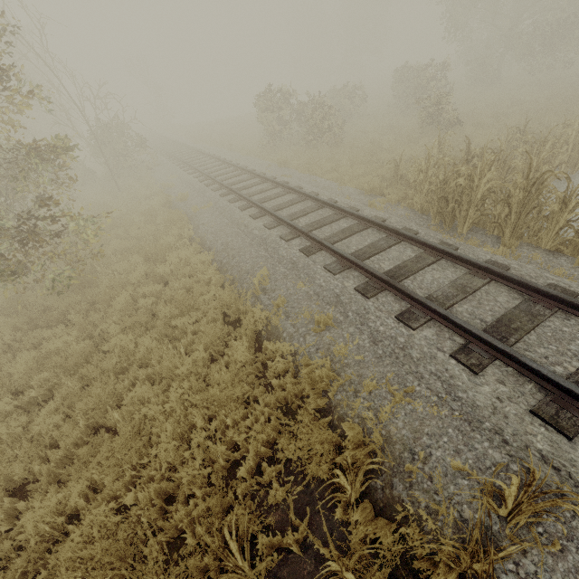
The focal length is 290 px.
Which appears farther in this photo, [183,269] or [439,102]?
[439,102]

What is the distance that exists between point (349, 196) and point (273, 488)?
862 cm

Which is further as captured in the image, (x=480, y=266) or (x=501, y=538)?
(x=480, y=266)

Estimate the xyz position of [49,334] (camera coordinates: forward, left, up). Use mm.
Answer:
(6668, 5532, -1031)

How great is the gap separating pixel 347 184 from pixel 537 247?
639cm

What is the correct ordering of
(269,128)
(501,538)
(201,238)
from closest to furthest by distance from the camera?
(501,538), (201,238), (269,128)

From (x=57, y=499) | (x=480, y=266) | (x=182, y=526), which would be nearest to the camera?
(x=182, y=526)

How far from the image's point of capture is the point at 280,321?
18.4 ft

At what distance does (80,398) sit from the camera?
5133 mm

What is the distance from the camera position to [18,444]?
14.4 ft

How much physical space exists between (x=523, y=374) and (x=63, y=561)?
5.93 m

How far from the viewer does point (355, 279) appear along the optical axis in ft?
19.5

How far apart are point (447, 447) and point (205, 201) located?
11.4 metres

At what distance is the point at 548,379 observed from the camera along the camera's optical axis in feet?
11.4

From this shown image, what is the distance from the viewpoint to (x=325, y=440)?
12.9 feet

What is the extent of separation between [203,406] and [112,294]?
4.73 metres

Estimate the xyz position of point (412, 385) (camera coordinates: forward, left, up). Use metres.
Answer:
(3.84, -1.64, -1.28)

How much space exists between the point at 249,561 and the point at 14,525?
3385mm

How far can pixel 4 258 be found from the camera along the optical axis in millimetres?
6602

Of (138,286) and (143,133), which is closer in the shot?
(138,286)

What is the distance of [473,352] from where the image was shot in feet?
13.4

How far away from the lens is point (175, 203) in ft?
41.6
